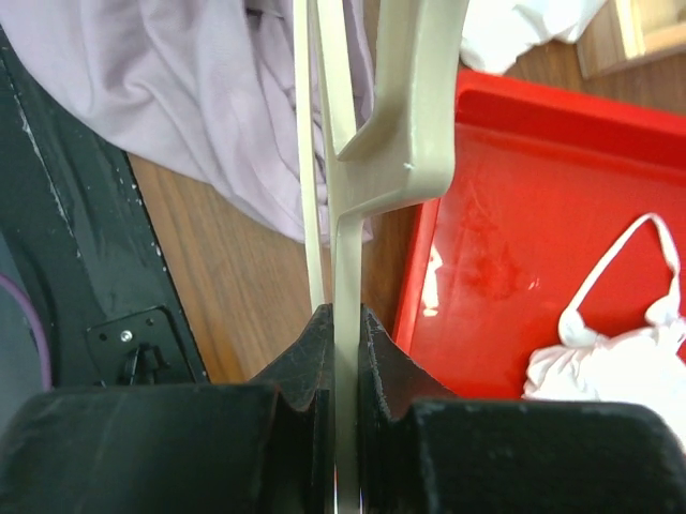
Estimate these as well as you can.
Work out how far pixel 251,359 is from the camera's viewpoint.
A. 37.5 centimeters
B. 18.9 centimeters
A
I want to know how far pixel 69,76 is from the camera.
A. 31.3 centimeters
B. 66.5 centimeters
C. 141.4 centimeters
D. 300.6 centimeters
A
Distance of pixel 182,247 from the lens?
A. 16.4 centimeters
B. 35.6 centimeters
B
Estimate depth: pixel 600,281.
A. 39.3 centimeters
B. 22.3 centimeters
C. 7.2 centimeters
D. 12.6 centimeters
A
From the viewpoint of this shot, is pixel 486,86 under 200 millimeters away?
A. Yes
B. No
B
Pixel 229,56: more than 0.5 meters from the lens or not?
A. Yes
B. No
B
